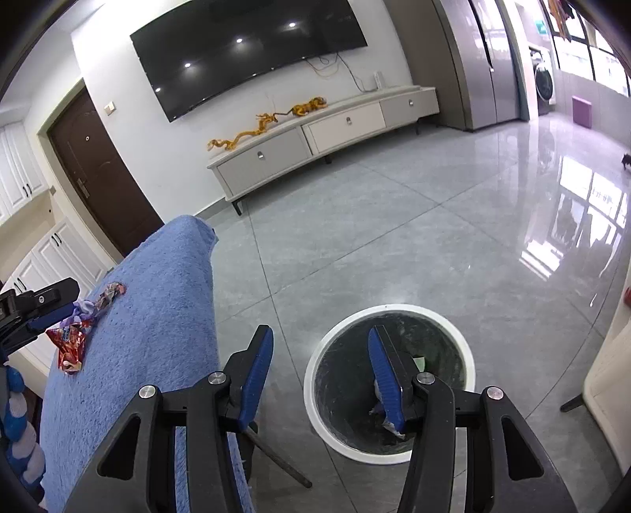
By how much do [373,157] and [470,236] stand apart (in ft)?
3.230

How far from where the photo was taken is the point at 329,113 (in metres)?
1.318

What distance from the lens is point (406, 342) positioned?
15.41 inches

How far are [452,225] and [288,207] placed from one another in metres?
0.870

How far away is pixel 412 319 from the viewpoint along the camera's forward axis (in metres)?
0.361

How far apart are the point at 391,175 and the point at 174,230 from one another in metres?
1.138

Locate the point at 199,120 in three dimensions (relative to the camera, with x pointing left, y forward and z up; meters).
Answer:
(0.819, 1.276, 0.997)

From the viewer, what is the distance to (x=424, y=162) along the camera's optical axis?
4.014 ft

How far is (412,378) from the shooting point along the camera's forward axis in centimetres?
7.7

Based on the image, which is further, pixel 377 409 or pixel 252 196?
pixel 252 196

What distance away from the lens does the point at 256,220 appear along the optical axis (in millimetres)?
1363

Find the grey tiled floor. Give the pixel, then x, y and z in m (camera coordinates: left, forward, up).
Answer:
(394, 236), at (-0.275, 0.869, 0.117)

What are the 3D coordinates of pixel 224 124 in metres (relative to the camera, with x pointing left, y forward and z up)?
(0.653, 1.355, 0.979)

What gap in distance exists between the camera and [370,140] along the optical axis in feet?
5.751

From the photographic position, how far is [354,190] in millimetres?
1222

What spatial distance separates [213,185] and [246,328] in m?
1.255

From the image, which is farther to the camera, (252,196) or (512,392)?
(252,196)

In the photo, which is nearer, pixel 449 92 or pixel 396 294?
pixel 396 294

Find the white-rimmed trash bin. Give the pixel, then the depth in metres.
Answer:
(348,375), 0.403 metres

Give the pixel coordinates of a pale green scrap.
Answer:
(420, 360)
